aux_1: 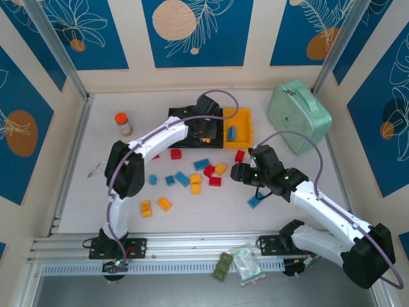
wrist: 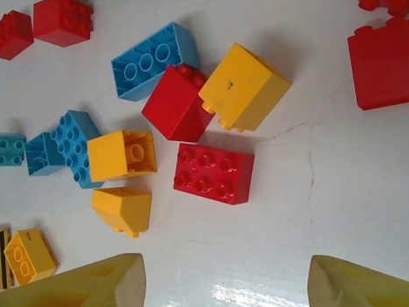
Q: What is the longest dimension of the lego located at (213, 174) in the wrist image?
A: About 0.051 m, I think.
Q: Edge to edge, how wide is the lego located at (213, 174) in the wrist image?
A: My estimate is 0.032 m.
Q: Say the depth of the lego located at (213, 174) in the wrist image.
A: It's roughly 0.217 m from the lens.
